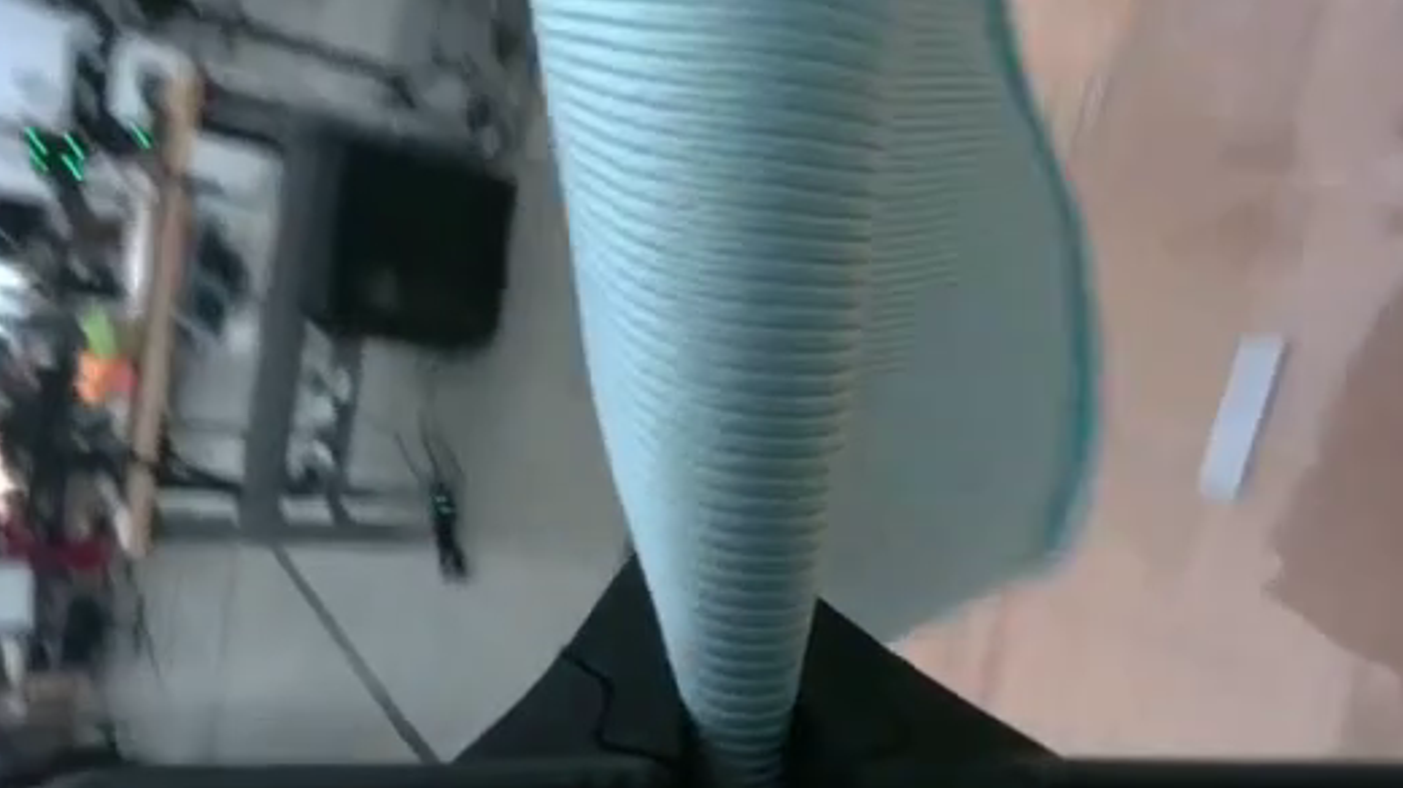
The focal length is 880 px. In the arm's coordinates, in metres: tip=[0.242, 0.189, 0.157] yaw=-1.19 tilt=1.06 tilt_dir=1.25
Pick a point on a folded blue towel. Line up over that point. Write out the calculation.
Folded blue towel: pixel (727, 651)
Where the gripper would land: (1240, 615)
Error right in the picture ≈ 0.028 m, ignoring height (the point only appears left of the landing spot because of the viewpoint)
Error up in the picture ≈ -0.008 m
Picture right, in the arm's axes = (cos(yaw), sin(yaw)) = (cos(-1.19), sin(-1.19)) = (0.372, -0.928)
Picture up, in the arm's axes = (-sin(yaw), cos(yaw)) = (0.928, 0.372)
Move = error right * picture right + error up * picture up = 0.028 * (0.372, -0.928) + (-0.008) * (0.928, 0.372) = (0.003, -0.029) m
New position = tip + move = (0.242, 0.189) + (0.003, -0.029) = (0.245, 0.160) m
Distance to move = sqrt(0.003^2 + (-0.029)^2) = 0.029 m
Lined up before moving (within 0.02 m)? 0.029 >= 0.02, so no
